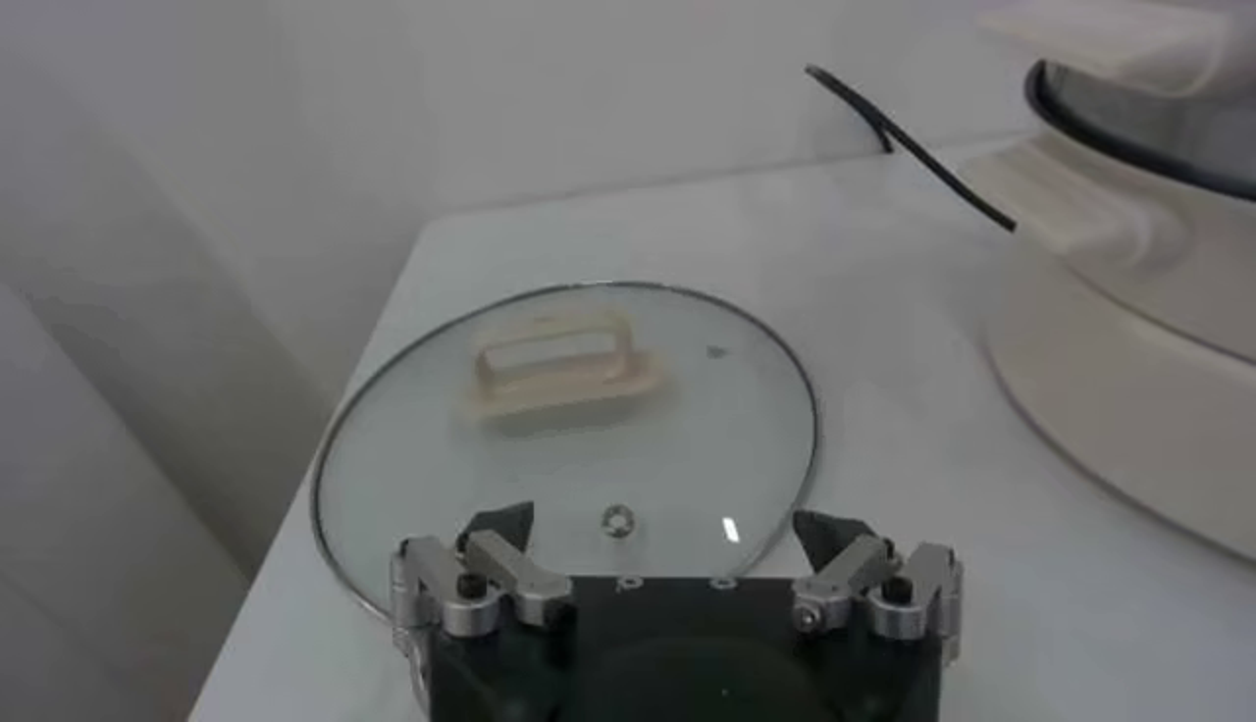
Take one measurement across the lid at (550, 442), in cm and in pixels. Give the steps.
True size ≈ 27.9 cm
Endpoints: (316, 470), (815, 411)
Apparent size = √((815 − 316)² + (470 − 411)²) = 502 px
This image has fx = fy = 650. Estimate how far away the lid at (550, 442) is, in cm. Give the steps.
Depth = focal length × true size ÷ apparent size = 650 × 27.9 ÷ 502 = 36.1 cm
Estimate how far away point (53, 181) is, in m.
0.575
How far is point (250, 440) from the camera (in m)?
0.771
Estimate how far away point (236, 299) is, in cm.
66.1
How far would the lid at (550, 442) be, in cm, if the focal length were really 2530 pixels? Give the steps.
Depth = focal length × true size ÷ apparent size = 2530 × 27.9 ÷ 502 = 140.6 cm
